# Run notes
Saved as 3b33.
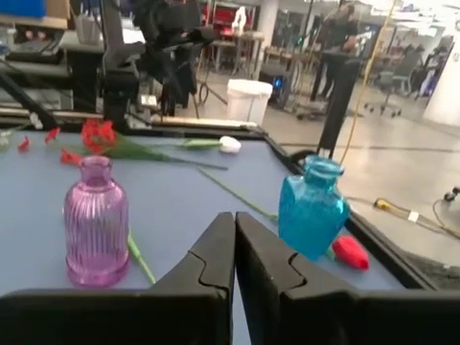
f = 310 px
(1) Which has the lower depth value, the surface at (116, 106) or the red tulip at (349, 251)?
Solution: The red tulip at (349, 251).
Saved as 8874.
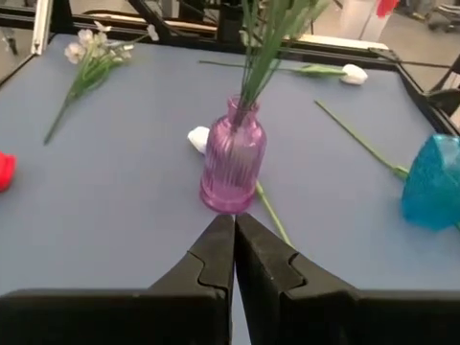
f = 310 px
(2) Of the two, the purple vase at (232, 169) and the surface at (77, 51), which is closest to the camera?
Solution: The purple vase at (232, 169).
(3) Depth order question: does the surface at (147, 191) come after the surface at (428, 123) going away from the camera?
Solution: No.
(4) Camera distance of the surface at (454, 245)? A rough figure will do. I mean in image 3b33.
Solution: 225 cm.
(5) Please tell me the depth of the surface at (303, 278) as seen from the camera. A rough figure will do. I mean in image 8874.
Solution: 6 cm.
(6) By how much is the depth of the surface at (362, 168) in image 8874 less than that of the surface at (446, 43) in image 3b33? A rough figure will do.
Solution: 426 cm.
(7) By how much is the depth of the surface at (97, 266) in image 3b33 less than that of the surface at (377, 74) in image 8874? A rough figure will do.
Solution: 38 cm.
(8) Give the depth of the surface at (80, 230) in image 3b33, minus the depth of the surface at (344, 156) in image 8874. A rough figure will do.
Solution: -19 cm.
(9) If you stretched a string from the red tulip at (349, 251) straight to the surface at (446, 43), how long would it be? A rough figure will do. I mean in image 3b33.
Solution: 559 cm.
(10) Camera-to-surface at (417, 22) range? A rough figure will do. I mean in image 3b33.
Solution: 468 cm.
